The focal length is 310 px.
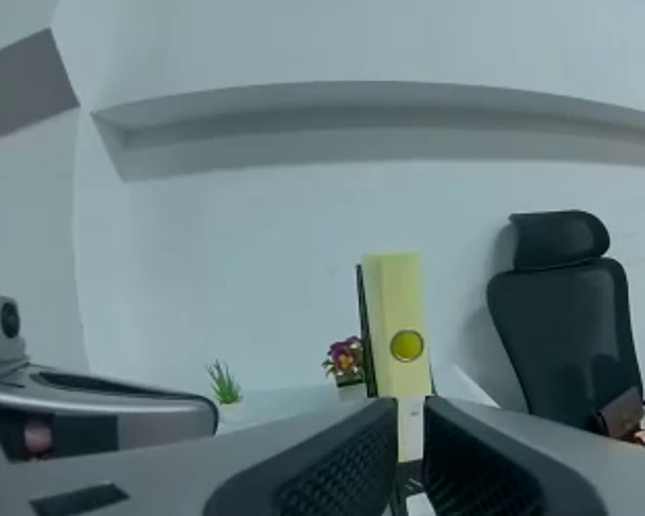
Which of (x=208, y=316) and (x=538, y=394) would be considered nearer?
(x=538, y=394)

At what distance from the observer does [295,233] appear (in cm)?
85.1

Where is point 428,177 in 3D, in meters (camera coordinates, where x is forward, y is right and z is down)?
(0.826, 0.291, -0.230)

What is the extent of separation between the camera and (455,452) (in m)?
0.081

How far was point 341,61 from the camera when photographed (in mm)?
670

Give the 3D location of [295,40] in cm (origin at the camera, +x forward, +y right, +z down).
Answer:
(67.3, -8.9, -51.6)

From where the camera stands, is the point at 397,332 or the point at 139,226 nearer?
the point at 397,332

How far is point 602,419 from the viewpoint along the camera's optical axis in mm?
558

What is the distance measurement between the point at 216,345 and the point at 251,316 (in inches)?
5.15

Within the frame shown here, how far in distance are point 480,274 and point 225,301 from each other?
716 mm

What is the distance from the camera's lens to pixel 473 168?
2.679 ft

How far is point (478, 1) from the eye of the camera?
0.640 m

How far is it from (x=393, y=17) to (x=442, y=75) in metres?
0.203

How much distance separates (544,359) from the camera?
655mm

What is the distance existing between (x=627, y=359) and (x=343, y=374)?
84.1cm

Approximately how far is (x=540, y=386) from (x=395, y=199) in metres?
0.638

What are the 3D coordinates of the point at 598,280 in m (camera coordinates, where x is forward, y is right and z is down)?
(0.692, 0.804, 0.079)

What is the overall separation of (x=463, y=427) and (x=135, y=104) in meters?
0.931

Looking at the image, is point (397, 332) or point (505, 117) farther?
point (505, 117)

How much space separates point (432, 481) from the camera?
0.299 feet

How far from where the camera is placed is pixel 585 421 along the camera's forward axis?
1.965ft
